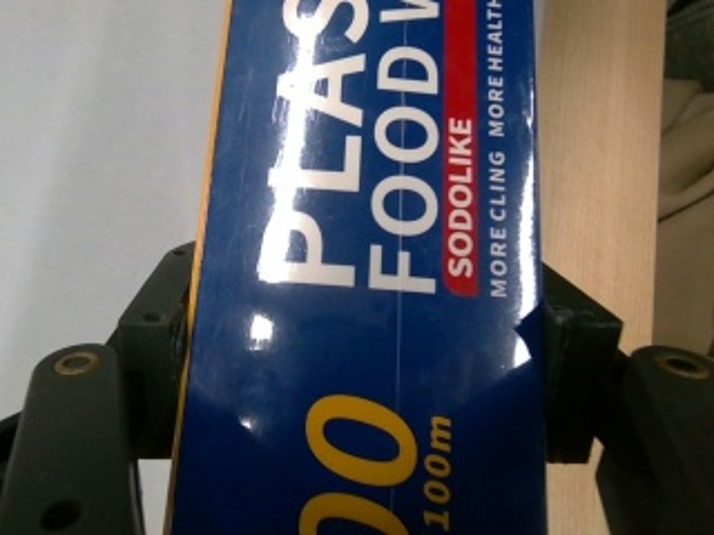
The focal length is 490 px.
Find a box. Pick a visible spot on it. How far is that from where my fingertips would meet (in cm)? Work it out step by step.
Where the fingertips would meet: at (337, 276), depth ~ 11.2 cm
Box: at (362, 424), depth ~ 6.9 cm
Ahead = object depth - fingertip depth = 6.9 - 11.2 = -4.3 cm
Right of the fingertips ~ 0.0 cm
Down from the fingertips ~ 2.1 cm
Distance = sqrt(ahead**2 + right**2 + down**2) = sqrt((-4.3)**2 + 0.0**2 + 2.1**2) = 4.8 cm
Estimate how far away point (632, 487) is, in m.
0.063
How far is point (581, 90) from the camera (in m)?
0.231
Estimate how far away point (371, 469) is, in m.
0.068
